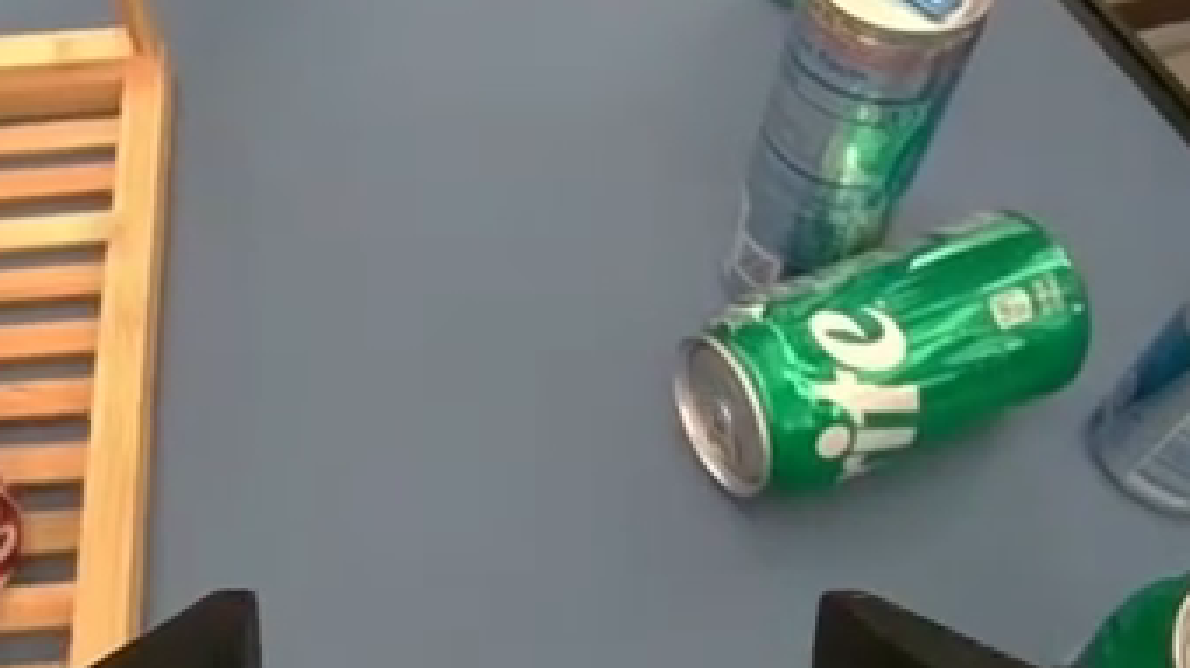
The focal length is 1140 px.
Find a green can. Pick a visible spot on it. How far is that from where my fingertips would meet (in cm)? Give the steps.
Where the fingertips would meet: pixel (539, 642), depth ~ 11.0 cm
Green can: pixel (862, 361), depth ~ 33.9 cm
Ahead = object depth - fingertip depth = 33.9 - 11.0 = 22.9 cm
Right of the fingertips ~ 11.8 cm
Down from the fingertips ~ -4.4 cm
Distance = sqrt(ahead**2 + right**2 + down**2) = sqrt(22.9**2 + 11.8**2 + (-4.4)**2) = 26.1 cm
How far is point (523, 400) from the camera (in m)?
0.411
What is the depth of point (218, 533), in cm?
38.5
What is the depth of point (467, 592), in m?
0.370
